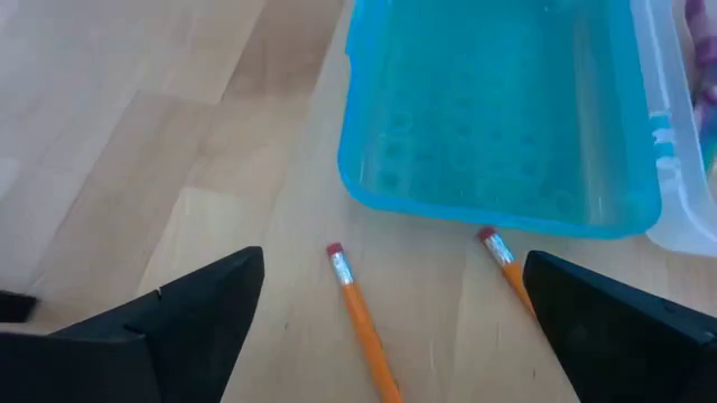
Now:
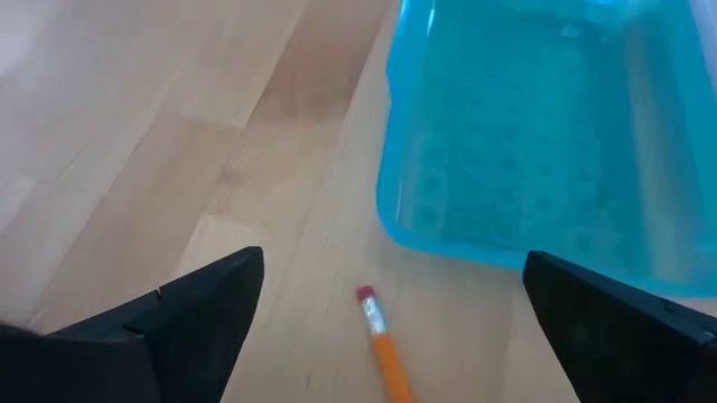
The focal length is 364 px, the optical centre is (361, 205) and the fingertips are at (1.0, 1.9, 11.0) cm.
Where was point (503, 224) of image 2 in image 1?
[459, 184]
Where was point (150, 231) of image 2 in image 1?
[136, 205]
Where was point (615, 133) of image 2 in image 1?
[561, 103]
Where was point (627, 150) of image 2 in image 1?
[571, 117]
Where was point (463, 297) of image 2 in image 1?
[422, 249]
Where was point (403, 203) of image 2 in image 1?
[366, 168]
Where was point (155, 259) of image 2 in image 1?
[142, 229]
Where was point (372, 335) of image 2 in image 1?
[341, 284]
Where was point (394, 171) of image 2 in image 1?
[357, 141]
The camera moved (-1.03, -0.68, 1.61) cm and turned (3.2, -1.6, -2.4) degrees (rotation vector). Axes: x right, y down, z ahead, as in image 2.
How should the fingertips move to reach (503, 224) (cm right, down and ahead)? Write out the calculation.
Match in image 1: (459, 184)
Lens distortion: small
Without the rotation = (459, 184) rotated by (-3.2, 1.6, 2.4) degrees = (470, 209)
Parallax in x = 470 − 503 = -33 px
Pixels from centre = 470 − 361 = 109 px
Depth = (focal length × move right − pixels from centre × move ahead) ÷ parallax = (364 × (-1.03) − 109 × 1.61) ÷ (-33) = (-374.92 − 175.49) ÷ (-33) = -550.41 ÷ (-33) = 16.7 cm
Right of the camera = (x − centre x) × depth ÷ focal length = (503 − 361) × 16.7 ÷ 364 = 6.5 cm
Down from the camera = (y − centre y) × depth ÷ focal length = (224 − 205) × 16.7 ÷ 364 = 0.9 cm
Offset = (right, down, depth) − fingertips = (6.5, 0.9, 16.7) − (1.0, 1.9, 11.0) = (5.5, -1.0, 5.7) cm
Would the fingertips close on that exact spot? no
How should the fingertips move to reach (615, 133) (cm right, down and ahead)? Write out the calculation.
Match in image 1: (561, 103)
Lens distortion: small
Without the rotation = (561, 103) rotated by (-3.2, 1.6, 2.4) degrees = (575, 132)
Parallax in x = 575 − 615 = -40 px
Pixels from centre = 575 − 361 = 214 px
Depth = (focal length × move right − pixels from centre × move ahead) ÷ parallax = (364 × (-1.03) − 214 × 1.61) ÷ (-40) = (-374.92 − 344.54) ÷ (-40) = -719.46 ÷ (-40) = 18.0 cm
Right of the camera = (x − centre x) × depth ÷ focal length = (615 − 361) × 18.0 ÷ 364 = 12.6 cm
Down from the camera = (y − centre y) × depth ÷ focal length = (133 − 205) × 18.0 ÷ 364 = -3.6 cm
Offset = (right, down, depth) − fingertips = (12.6, -3.6, 18.0) − (1.0, 1.9, 11.0) = (11.6, -5.5, 7.0) cm
Would the fingertips close on that exact spot? no
